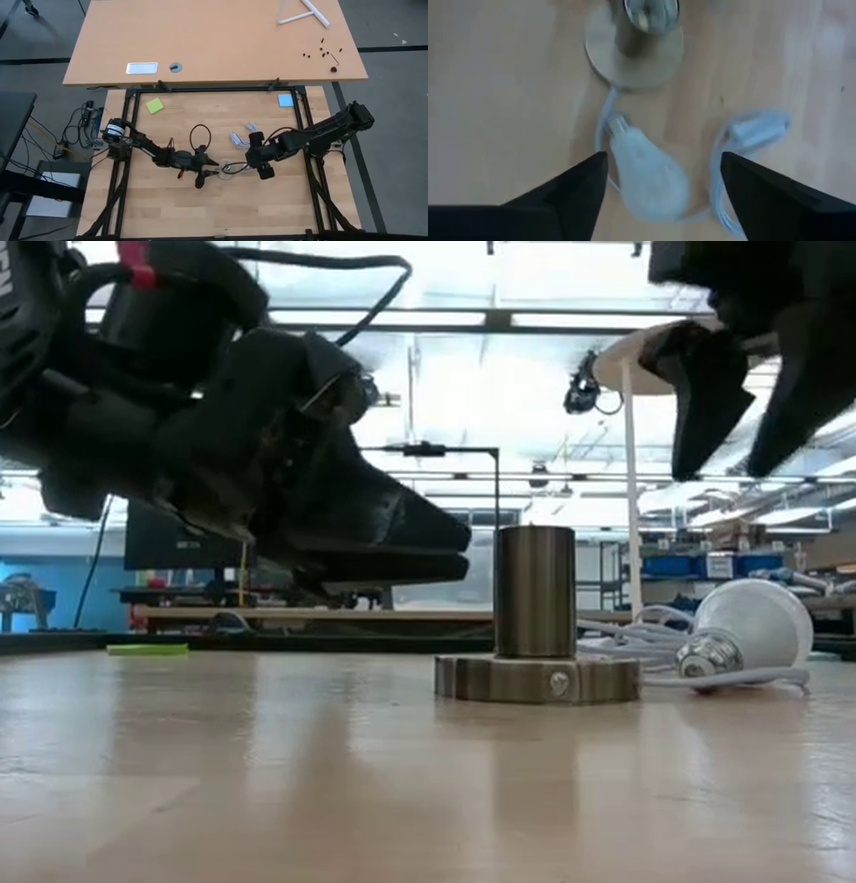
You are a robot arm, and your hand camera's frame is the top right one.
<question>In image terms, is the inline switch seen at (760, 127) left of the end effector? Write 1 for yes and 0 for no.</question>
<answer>0</answer>
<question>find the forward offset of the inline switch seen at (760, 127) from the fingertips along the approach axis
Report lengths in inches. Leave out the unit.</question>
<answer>4.9</answer>
